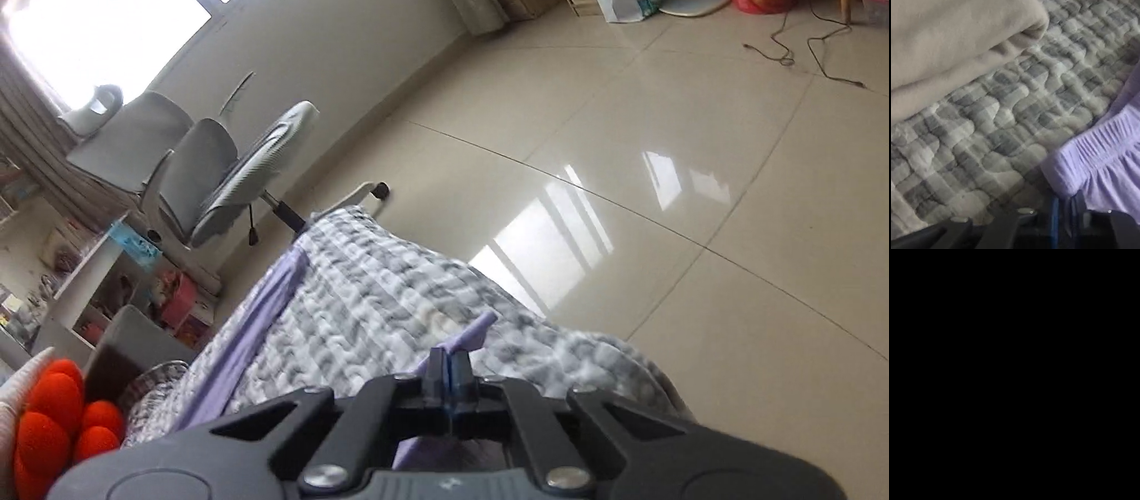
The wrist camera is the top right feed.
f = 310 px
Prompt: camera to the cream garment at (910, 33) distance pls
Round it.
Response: From the viewpoint of this photo, the cream garment at (910, 33) is 7 in away.

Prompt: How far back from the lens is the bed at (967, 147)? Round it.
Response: The distance between the lens and the bed at (967, 147) is 7 in.

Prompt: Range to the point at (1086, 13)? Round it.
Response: From the viewpoint of this photo, the point at (1086, 13) is 11 in away.

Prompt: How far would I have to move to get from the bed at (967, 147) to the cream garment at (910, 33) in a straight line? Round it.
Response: Measured point to point, the bed at (967, 147) and the cream garment at (910, 33) are 3 in apart.

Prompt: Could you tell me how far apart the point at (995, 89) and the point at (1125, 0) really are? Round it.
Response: The vector from the point at (995, 89) to the point at (1125, 0) has a length of 8 in.

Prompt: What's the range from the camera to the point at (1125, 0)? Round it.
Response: The camera sees the point at (1125, 0) at a depth of 12 in.

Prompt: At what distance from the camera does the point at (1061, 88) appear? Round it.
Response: The range from the camera to the point at (1061, 88) is 9 in.

